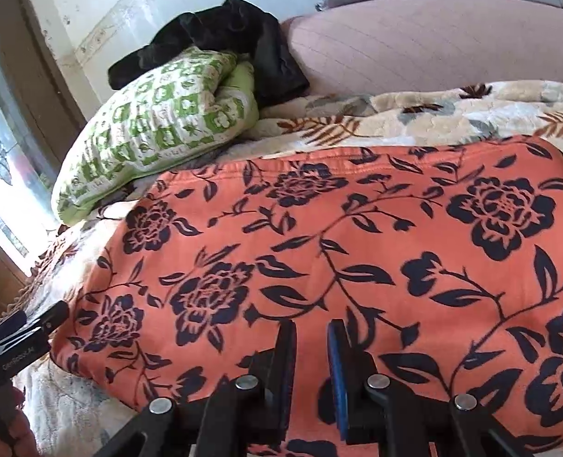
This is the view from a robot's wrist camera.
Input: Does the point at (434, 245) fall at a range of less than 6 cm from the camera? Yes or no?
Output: No.
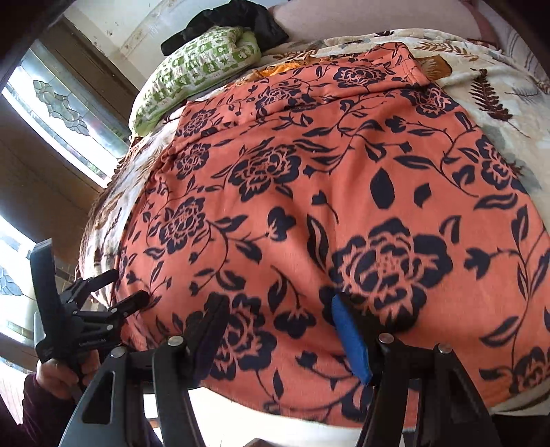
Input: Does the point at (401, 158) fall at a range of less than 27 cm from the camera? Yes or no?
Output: Yes.
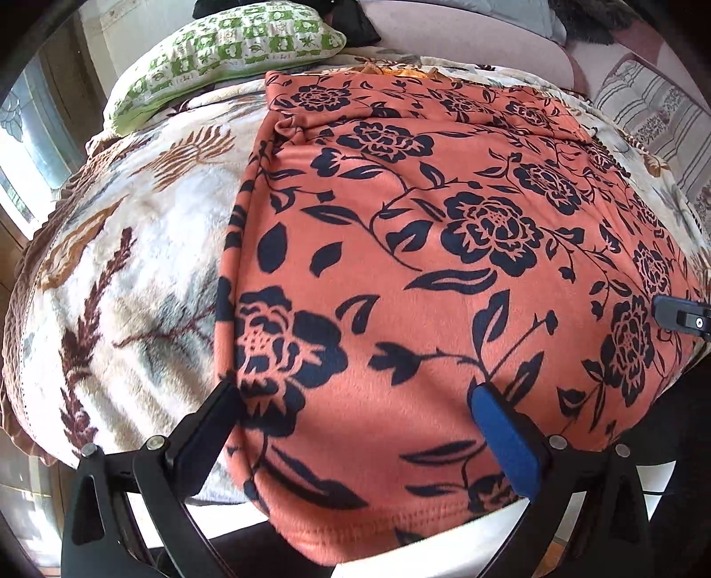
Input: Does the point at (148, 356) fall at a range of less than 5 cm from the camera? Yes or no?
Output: No.
